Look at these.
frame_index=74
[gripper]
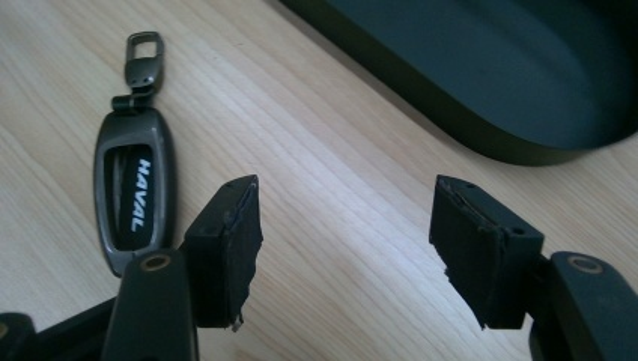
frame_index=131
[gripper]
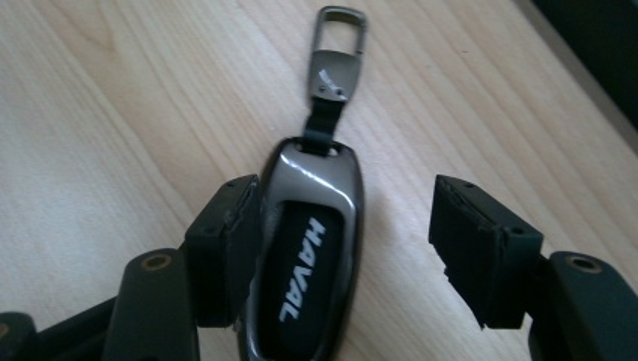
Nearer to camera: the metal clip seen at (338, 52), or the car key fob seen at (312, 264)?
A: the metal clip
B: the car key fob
B
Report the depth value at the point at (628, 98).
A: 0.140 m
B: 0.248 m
A
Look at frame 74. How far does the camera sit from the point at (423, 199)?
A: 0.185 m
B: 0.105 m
A
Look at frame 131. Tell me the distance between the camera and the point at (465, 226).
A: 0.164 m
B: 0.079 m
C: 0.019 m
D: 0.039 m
B
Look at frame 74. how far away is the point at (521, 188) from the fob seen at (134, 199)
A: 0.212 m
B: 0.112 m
A
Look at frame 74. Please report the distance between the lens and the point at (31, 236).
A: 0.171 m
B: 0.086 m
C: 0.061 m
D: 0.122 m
A
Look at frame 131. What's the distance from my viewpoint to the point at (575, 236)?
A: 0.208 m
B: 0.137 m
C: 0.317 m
B
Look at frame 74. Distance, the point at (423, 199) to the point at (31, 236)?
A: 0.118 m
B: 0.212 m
B
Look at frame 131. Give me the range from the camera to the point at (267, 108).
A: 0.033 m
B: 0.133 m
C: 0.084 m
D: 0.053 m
B
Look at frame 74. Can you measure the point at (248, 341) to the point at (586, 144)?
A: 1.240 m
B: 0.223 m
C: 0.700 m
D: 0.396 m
B
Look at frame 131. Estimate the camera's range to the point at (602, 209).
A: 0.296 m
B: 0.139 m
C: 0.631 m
B
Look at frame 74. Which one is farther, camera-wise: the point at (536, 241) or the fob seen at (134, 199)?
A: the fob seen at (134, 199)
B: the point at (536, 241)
A
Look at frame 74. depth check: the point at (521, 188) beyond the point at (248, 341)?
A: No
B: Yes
B
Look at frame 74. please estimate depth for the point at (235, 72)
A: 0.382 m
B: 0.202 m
B
